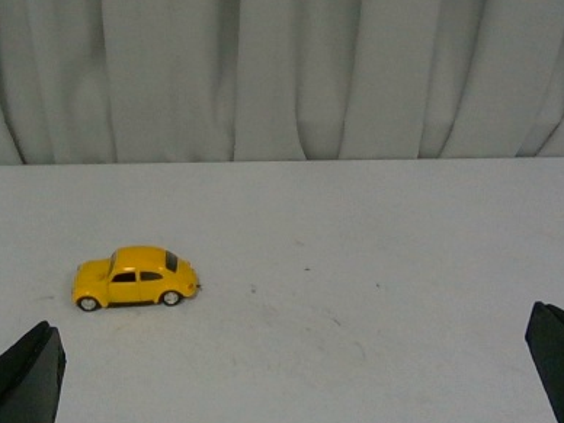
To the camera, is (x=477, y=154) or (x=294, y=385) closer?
(x=294, y=385)

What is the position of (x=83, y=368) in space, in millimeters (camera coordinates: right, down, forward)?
(-151, 120, 430)

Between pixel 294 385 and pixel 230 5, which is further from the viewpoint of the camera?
pixel 230 5

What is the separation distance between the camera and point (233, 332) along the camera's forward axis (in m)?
0.47

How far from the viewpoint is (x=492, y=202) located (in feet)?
2.27

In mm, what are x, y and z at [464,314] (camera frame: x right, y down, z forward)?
(153, 87, 510)

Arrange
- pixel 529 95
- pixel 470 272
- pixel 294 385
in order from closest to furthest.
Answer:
pixel 294 385
pixel 470 272
pixel 529 95

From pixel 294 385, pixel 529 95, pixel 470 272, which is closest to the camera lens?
pixel 294 385

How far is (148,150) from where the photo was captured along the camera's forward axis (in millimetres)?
645

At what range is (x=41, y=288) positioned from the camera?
0.51 m

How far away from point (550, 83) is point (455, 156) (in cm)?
12.8

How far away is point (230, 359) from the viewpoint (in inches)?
17.68

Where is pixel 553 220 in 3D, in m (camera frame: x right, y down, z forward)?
(0.295, 0.009, 0.664)

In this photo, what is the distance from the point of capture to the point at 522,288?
1.796 feet

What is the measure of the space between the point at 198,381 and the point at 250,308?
0.09m

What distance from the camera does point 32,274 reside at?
524 millimetres

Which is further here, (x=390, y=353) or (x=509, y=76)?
(x=509, y=76)

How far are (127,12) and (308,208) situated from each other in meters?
0.29

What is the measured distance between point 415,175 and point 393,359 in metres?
0.33

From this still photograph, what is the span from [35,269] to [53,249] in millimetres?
38

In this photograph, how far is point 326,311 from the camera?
503 mm

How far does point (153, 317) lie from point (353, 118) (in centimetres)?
31.9

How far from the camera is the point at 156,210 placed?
641 millimetres
